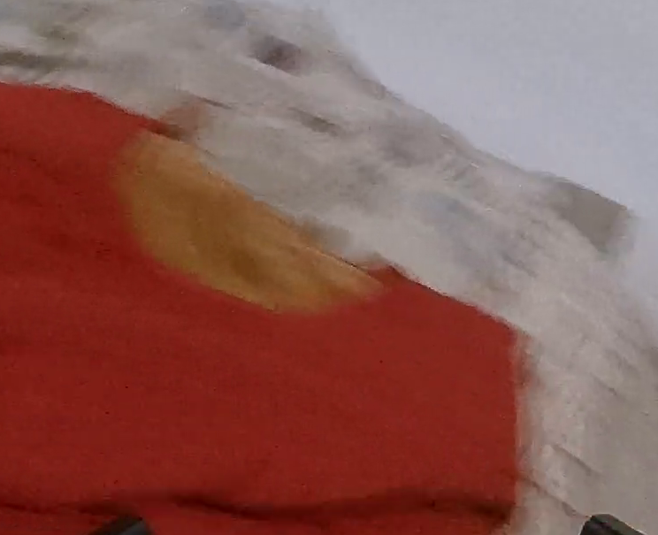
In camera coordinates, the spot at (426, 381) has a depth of 31.8 cm.
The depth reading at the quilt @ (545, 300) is 47.9 cm.
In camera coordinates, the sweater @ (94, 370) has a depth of 22.1 cm.
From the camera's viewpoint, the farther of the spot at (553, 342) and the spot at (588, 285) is the spot at (588, 285).
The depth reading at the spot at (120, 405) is 21.1 cm.
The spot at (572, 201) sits 103.5 cm from the camera.
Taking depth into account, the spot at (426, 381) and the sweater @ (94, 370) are 16.4 cm apart.
